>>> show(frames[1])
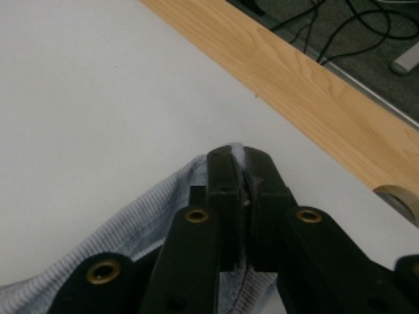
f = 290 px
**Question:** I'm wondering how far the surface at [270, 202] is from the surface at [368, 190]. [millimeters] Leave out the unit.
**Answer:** 182

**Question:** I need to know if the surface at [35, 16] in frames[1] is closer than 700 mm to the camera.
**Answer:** yep

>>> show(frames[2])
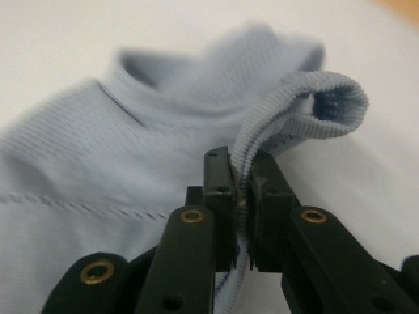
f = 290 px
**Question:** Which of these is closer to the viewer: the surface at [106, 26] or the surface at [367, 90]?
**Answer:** surface at [367, 90]

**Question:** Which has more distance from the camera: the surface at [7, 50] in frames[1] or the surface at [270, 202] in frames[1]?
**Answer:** surface at [7, 50] in frames[1]

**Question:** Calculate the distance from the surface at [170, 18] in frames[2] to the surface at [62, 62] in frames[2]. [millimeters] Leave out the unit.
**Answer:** 82

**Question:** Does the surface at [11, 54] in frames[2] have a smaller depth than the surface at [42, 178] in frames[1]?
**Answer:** yep

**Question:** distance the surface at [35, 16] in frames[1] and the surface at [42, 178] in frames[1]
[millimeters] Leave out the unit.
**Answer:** 216

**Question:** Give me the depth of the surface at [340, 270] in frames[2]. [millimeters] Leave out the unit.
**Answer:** 53

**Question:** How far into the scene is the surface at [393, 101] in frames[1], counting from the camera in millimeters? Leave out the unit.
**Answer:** 1083

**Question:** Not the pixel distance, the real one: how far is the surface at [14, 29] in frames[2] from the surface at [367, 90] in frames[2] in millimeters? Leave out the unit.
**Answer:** 248

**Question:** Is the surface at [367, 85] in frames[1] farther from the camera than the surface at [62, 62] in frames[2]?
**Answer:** yep

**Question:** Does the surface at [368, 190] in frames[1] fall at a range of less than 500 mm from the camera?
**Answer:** yep

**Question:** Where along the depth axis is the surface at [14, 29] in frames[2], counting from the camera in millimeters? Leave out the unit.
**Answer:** 207

